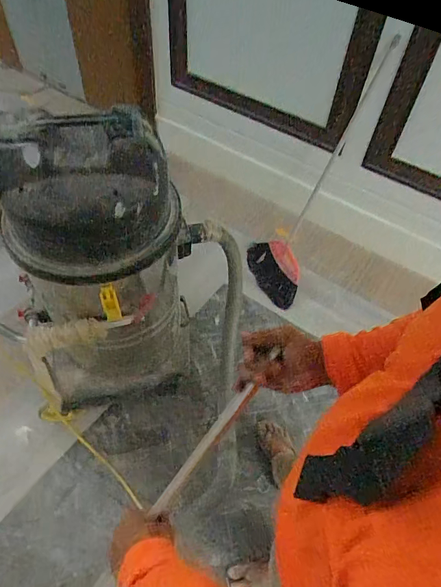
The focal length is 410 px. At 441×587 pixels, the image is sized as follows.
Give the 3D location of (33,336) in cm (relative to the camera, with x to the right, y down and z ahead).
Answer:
(-48.7, 11.3, 106.8)

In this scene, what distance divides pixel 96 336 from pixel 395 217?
1.451m

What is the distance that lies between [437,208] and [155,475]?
1.652 m

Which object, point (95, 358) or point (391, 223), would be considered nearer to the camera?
point (95, 358)

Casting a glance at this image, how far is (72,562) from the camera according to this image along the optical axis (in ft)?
3.920

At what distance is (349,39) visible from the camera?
4.526 feet

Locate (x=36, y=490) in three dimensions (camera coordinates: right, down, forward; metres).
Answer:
(-0.608, 0.653, 1.354)

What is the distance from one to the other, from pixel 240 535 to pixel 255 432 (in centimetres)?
31.9

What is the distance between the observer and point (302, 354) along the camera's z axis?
57.3cm

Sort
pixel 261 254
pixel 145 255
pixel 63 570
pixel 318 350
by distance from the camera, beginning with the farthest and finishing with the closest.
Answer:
pixel 261 254, pixel 63 570, pixel 145 255, pixel 318 350

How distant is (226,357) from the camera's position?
1.661 metres

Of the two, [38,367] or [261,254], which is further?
[261,254]

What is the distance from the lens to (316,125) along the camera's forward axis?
169.4cm

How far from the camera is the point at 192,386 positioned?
5.163 feet

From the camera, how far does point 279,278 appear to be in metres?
1.858

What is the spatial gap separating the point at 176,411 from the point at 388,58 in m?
1.484

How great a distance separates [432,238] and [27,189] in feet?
5.752

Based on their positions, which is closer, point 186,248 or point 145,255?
point 145,255

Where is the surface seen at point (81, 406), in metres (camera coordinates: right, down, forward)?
(-0.477, 0.390, 1.408)

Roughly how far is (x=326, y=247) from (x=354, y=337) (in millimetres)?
1392

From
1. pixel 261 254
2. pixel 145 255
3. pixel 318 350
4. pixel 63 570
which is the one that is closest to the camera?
pixel 318 350

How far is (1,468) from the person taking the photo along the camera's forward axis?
1379 millimetres

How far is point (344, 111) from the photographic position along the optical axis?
1.594 meters
